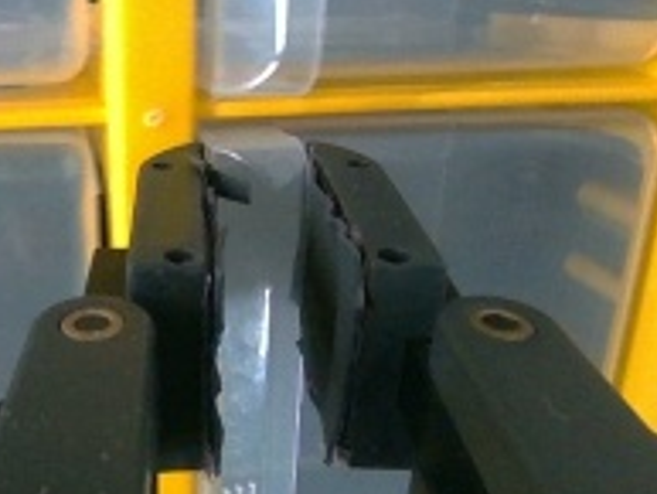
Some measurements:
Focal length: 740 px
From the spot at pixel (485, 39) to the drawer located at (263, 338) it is 0.060 m.
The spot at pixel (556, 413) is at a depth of 0.065 m.
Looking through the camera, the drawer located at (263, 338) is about 0.092 m away.
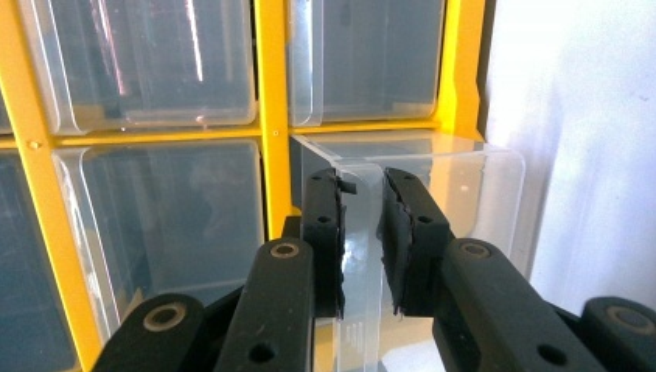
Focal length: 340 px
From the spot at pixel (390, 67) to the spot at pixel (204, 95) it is 0.090 m.
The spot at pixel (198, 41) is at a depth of 0.142 m.
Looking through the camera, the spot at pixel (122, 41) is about 0.133 m away.
